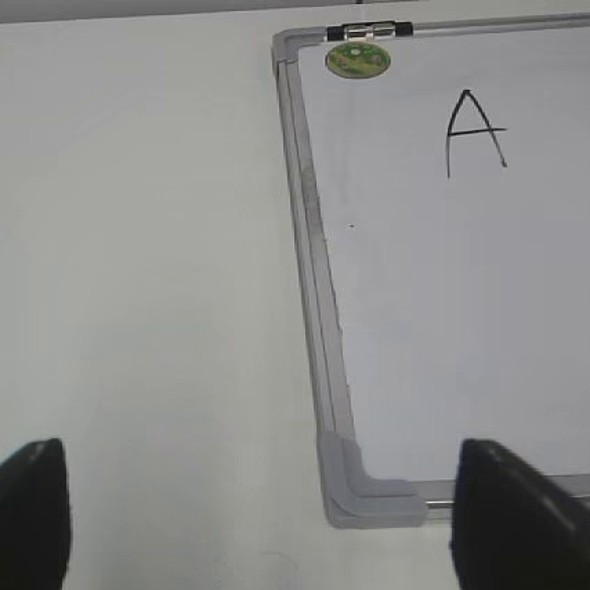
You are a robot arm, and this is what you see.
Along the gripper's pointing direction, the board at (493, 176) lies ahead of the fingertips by 401mm.
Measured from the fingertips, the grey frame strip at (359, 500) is 247mm away.
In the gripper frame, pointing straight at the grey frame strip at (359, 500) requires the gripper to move down.
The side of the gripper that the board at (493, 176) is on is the right.
